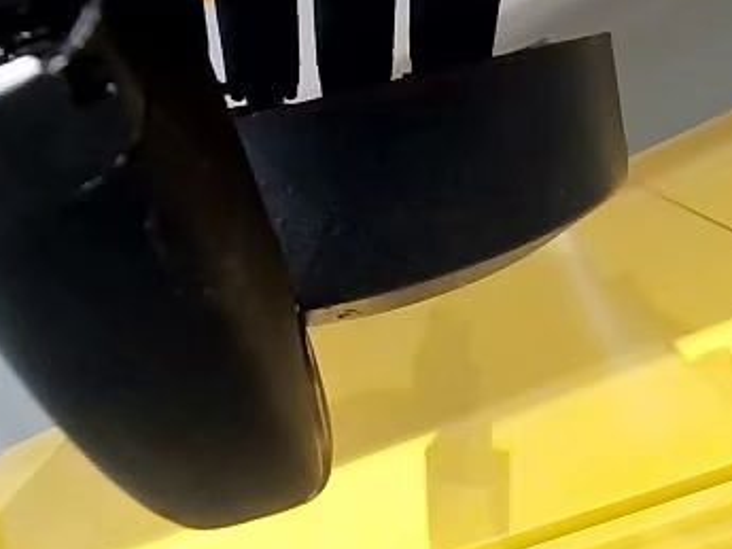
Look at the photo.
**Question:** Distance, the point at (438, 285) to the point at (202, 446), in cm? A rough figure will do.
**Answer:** 4 centimetres

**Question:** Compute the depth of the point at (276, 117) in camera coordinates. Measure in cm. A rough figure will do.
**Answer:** 8 centimetres

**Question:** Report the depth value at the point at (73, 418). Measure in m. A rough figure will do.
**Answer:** 0.06 metres

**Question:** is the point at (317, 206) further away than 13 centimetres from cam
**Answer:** Nope

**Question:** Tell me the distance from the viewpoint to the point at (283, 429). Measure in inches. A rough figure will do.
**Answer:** 3 inches

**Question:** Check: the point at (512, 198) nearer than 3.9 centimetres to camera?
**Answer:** Nope

